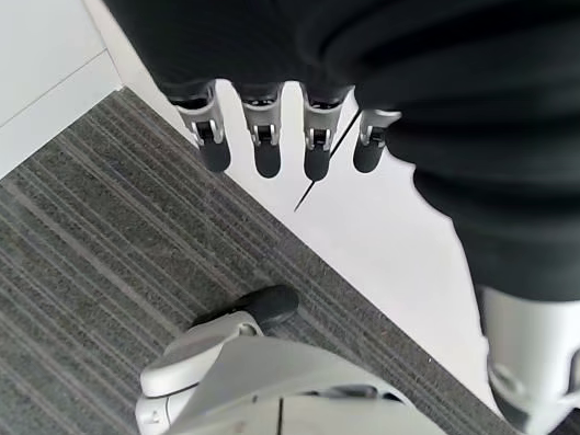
[request] 80cm: is pixel x=46, y=409 farther than that from the camera? Return a boolean.
[reply] false
[request] how far apart pixel x=122, y=431 and pixel x=576, y=315
[reply] I'd say 67.1cm.
[request] How far does the camera sit from pixel x=79, y=413?
[reply] 56.5cm.
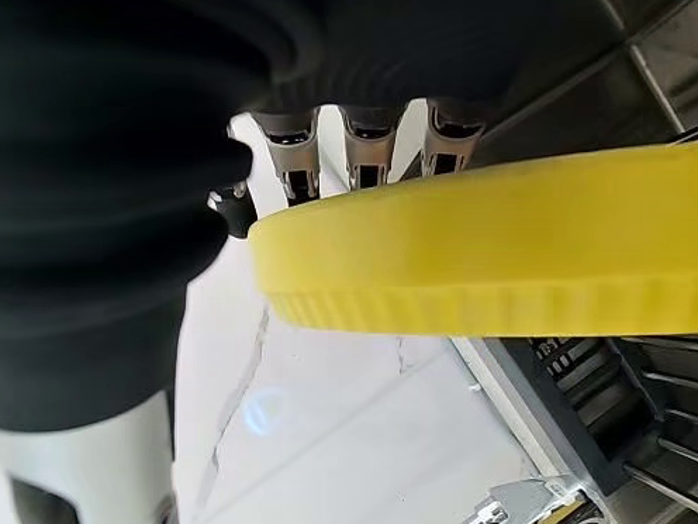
[request] 17cm: is pixel x=380, y=73 farther than that from the camera? Return a boolean.
[reply] false
[request] how far apart pixel x=266, y=324 and pixel x=604, y=223
[reply] I'd say 45.4cm.
[request] How far does the camera sit from pixel x=604, y=223?
[reply] 6.8cm.
